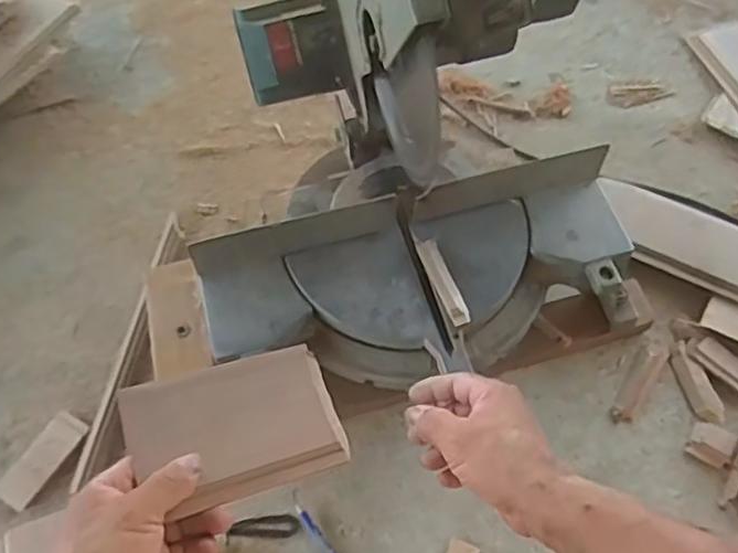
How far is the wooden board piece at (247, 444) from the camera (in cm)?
49.6
